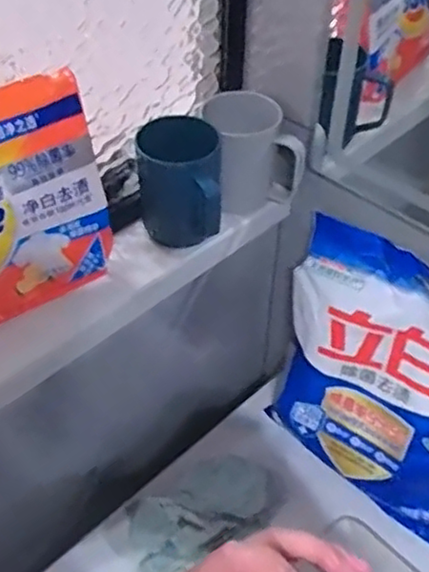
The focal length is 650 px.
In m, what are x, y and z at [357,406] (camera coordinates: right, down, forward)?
(0.161, 0.135, 0.763)

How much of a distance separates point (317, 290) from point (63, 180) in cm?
32.0

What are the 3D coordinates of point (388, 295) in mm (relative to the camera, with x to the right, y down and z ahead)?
(176, 8, 683)

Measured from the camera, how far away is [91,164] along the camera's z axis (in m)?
0.551

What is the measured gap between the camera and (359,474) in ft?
2.540

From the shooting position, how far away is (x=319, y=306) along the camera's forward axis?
73.6 cm

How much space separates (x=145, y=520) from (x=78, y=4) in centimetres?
54.4

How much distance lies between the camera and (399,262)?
65.1 cm

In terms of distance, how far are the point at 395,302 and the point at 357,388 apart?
121mm

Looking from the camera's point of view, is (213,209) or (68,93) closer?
(68,93)

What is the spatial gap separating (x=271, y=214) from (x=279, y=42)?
0.598ft

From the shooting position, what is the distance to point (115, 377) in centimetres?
79.2

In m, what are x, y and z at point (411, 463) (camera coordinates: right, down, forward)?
(0.210, 0.190, 0.734)

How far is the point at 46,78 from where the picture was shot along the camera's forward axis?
49.9 centimetres

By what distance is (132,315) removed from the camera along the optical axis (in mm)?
624

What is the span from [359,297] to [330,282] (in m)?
0.036

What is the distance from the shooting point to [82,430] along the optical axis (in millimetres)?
792

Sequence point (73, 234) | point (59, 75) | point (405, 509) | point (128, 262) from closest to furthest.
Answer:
1. point (59, 75)
2. point (73, 234)
3. point (128, 262)
4. point (405, 509)

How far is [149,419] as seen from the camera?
820mm

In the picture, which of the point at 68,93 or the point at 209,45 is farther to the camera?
the point at 209,45

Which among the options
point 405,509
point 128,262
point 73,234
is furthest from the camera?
point 405,509

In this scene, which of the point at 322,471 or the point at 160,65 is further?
the point at 322,471
